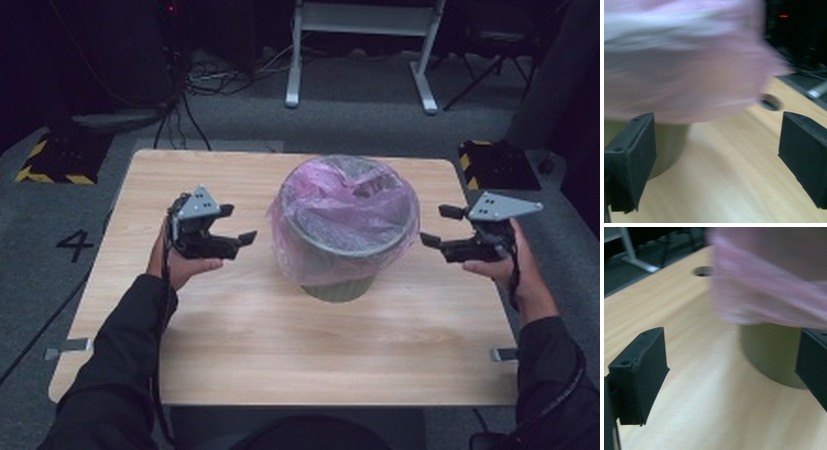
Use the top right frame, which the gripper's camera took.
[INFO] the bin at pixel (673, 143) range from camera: 222 mm
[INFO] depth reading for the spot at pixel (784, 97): 412 mm
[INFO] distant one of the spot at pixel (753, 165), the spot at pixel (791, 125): the spot at pixel (753, 165)
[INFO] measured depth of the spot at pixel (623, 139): 71 mm
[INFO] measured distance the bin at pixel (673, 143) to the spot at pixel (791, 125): 154 mm
